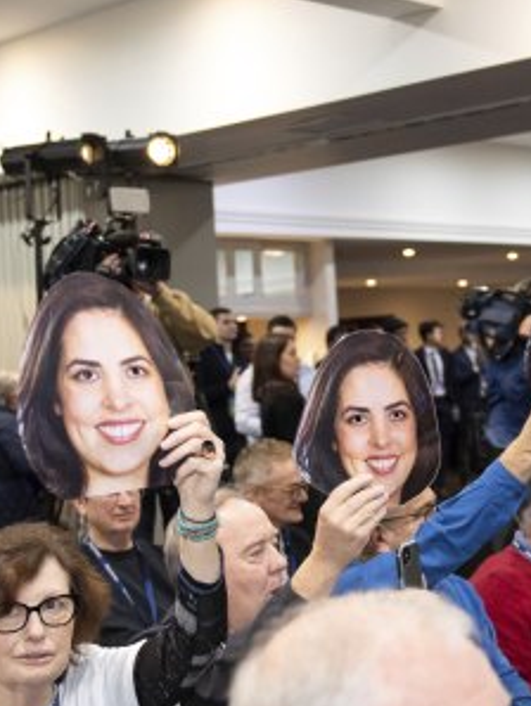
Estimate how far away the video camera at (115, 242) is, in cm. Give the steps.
Opposite edges: (46, 260), (170, 260)
True size ≈ 33.3 cm
Apparent size = 170 - 46 = 124 px
Focal length ≈ 1370 px
Depth = focal length · true size / apparent size = 1370 · 33.3 / 124 = 367.9 cm
